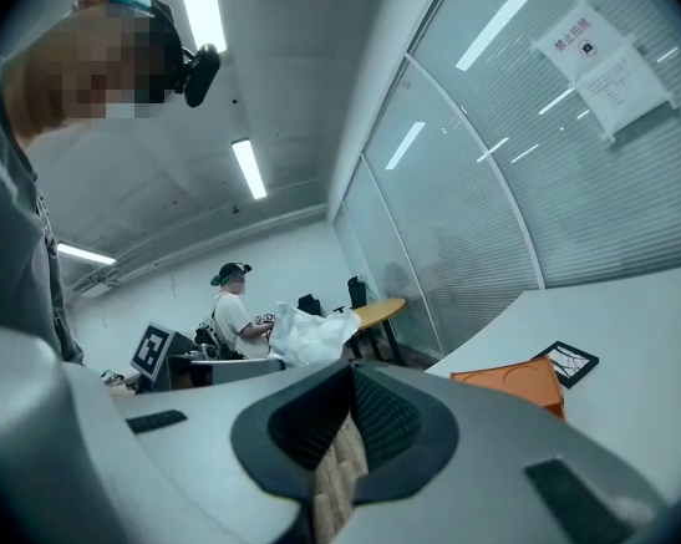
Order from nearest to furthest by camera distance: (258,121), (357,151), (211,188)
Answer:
(357,151) < (258,121) < (211,188)

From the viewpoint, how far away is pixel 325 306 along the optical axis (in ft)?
12.524

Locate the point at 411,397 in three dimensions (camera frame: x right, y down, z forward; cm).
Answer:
(2.6, 4.8, 6.1)

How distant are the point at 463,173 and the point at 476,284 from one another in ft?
2.331

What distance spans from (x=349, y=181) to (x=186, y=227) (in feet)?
11.433

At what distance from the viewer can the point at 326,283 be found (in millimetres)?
3878

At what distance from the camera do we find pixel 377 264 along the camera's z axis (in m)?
2.475

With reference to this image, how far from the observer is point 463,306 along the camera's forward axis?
1.248 m

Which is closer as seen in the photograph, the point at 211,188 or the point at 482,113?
the point at 482,113

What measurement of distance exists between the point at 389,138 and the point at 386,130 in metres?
0.079

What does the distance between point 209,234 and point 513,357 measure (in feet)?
15.571

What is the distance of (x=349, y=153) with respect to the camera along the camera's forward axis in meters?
2.027

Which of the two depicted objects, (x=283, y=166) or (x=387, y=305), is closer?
(x=387, y=305)

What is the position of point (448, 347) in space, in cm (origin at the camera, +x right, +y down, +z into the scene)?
(102.3, 73.5, 156.8)

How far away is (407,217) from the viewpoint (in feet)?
5.046

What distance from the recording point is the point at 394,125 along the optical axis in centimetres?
121.2

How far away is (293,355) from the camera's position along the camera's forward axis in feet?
0.582

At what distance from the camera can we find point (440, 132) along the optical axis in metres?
0.891

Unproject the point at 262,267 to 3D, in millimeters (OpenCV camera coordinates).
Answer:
(-1624, -96, 3743)

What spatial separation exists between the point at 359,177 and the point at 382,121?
805 millimetres

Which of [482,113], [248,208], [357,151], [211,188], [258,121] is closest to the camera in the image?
[482,113]

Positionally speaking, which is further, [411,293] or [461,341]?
[411,293]

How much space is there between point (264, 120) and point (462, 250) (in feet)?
9.893
